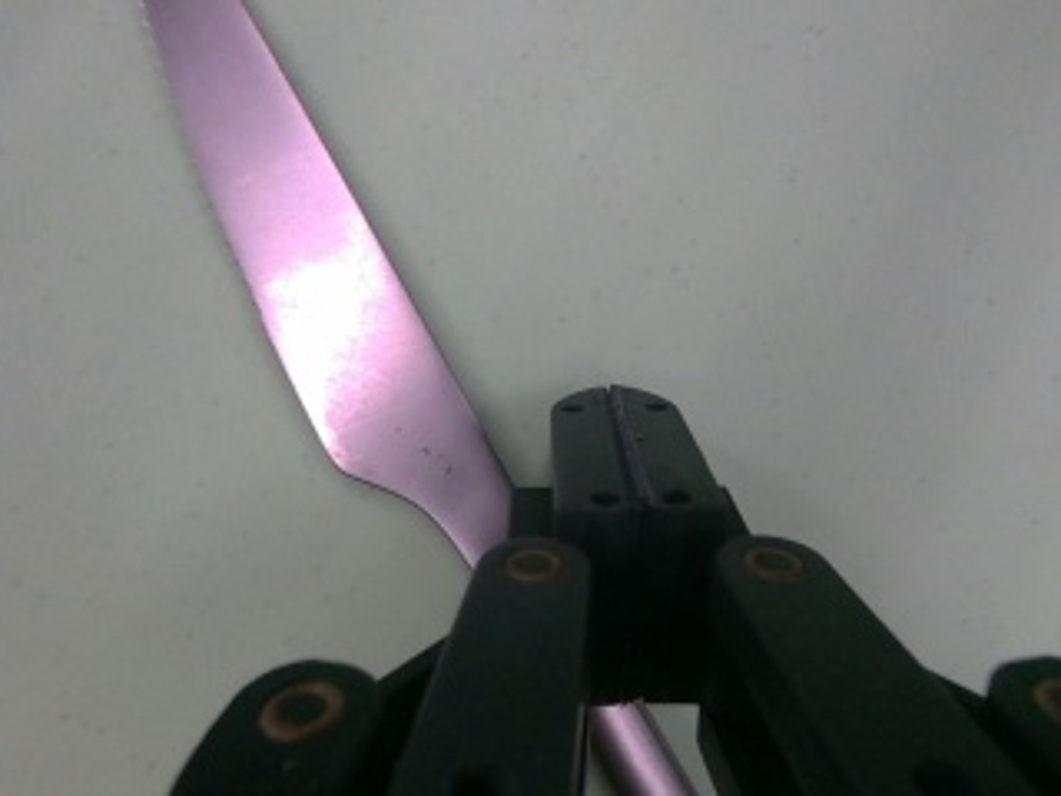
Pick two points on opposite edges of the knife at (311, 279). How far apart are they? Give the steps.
Real size ≈ 2.0 cm
Endpoints: (260, 307), (377, 244)
Size in pixels = √((377 - 260)² + (307 - 244)²) = 133 px
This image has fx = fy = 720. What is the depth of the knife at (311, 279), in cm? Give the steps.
Depth = focal length · real size / size in pixels = 720 · 2.0 / 133 = 10.8 cm
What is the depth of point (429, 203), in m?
0.114
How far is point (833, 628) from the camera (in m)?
0.061
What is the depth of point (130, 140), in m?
0.107
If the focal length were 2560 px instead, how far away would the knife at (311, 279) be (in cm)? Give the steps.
Depth = focal length · real size / size in pixels = 2560 · 2.0 / 133 = 38.5 cm
